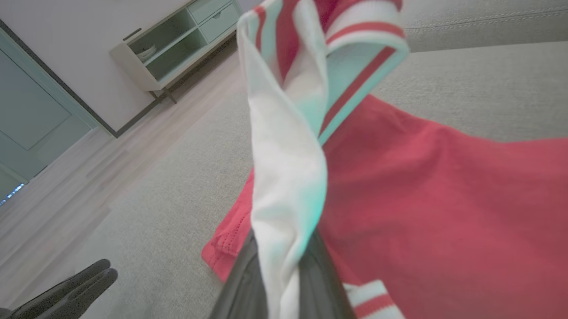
Operator: Report the depth value at the spot at pixel (486, 2). Tell me briefly.
Robot: That's 375 millimetres.
Operator: what depth is the grey sofa at pixel (489, 91) at
Tell me briefly.
Robot: Somewhere near 196 millimetres.
Operator: Distance of the spot at pixel (486, 2) relative to the spot at pixel (127, 9)? Tell me briefly.
Robot: 2274 millimetres
Operator: Work out how far the spot at pixel (127, 106) is from the camera's viewpoint. Tell me briefly.
Robot: Roughly 2024 millimetres from the viewpoint.
Operator: Work out whether the spot at pixel (143, 285) or the spot at pixel (42, 92) is the more distant one. Tell me briefly.
Robot: The spot at pixel (42, 92) is more distant.
Operator: hey which is further back, the spot at pixel (220, 161) or the spot at pixel (127, 9)
Tell me briefly.
Robot: The spot at pixel (127, 9), I'd say.
Operator: Estimate the distance between the camera and the spot at pixel (104, 61). Tell me briefly.
Robot: Looks like 1861 millimetres.
